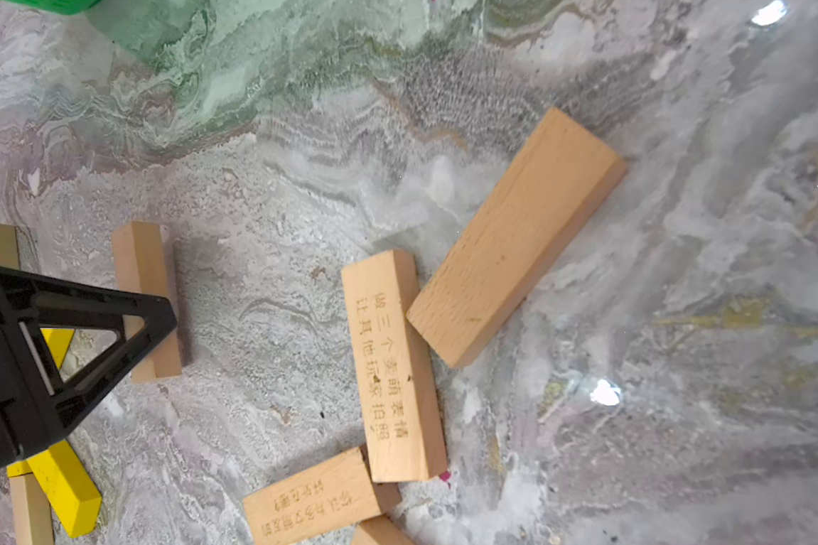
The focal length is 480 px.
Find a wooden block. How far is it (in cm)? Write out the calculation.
Location: (567, 170)
Edges: (475, 216), (547, 270)
Size in pixels = √((547 − 475)² + (270 − 216)²) = 90 px
True size ≈ 2.7 cm
Depth = focal length × true size ÷ size in pixels = 480 × 2.7 ÷ 90 = 14.4 cm
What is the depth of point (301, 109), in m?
0.21
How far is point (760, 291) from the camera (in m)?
0.12
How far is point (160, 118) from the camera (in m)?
0.27
